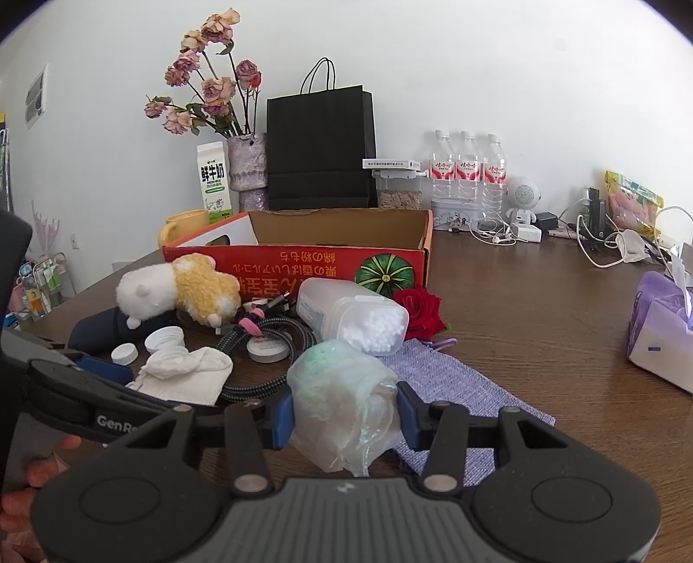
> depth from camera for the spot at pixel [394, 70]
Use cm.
62.5 centimeters
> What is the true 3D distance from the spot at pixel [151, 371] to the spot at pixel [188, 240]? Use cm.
25.9 centimeters
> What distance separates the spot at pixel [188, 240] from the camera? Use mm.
411 millimeters
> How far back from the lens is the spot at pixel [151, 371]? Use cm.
21.2 centimeters
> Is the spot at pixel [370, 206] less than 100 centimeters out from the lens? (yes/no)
yes
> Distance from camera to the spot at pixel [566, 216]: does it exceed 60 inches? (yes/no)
no
